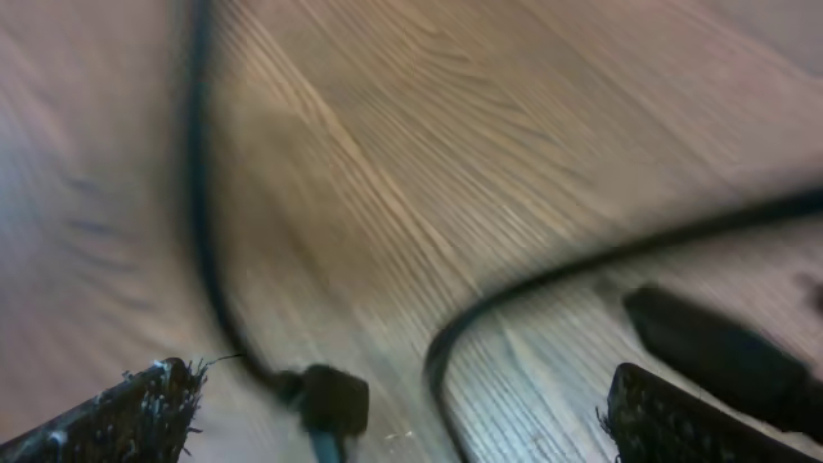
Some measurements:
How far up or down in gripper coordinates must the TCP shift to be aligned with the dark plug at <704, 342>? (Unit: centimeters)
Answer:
down by 9.8 centimeters
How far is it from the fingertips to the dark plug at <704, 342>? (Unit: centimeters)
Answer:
24.6 centimeters
